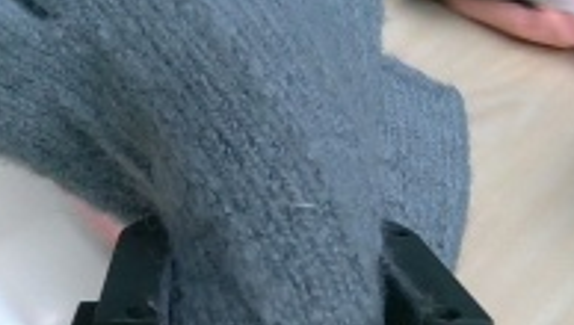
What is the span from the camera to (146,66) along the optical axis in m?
0.09

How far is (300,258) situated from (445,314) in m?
0.02

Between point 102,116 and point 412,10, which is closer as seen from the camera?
point 102,116

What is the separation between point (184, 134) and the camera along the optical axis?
0.09 metres

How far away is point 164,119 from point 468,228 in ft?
1.03

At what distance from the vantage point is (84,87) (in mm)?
94

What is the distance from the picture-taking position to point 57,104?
92 millimetres

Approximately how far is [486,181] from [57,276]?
0.26 meters

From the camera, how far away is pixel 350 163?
9.8cm

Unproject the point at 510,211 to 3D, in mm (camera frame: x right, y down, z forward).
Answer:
(130, 30, 395)

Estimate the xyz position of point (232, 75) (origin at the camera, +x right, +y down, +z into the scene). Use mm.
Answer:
(-8, -12, 93)

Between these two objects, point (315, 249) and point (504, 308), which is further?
point (504, 308)

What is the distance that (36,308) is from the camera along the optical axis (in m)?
0.28

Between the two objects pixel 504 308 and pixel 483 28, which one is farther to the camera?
pixel 483 28

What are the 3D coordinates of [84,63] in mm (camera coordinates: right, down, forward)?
(-30, -15, 95)

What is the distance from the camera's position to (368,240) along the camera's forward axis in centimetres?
9.3

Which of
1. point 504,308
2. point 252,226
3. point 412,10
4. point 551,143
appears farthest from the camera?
point 412,10

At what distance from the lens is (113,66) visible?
0.09 metres

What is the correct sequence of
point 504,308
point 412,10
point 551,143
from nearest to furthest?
point 504,308
point 551,143
point 412,10

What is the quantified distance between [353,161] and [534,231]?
0.32 m

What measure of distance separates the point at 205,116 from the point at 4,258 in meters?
0.23

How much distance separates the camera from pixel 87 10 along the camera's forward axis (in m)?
0.10

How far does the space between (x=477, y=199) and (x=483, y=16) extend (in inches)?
6.14
